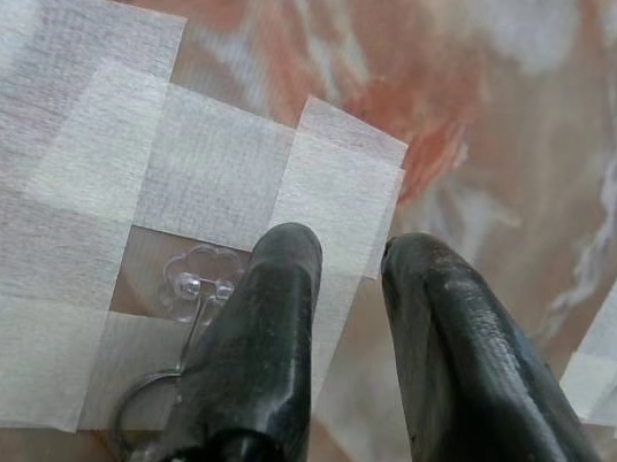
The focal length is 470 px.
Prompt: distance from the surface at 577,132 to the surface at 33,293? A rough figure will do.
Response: 17 cm

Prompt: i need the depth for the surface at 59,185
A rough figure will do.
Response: 10 cm

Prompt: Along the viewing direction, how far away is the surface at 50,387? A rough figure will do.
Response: 11 cm

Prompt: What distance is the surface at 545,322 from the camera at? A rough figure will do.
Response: 18 cm

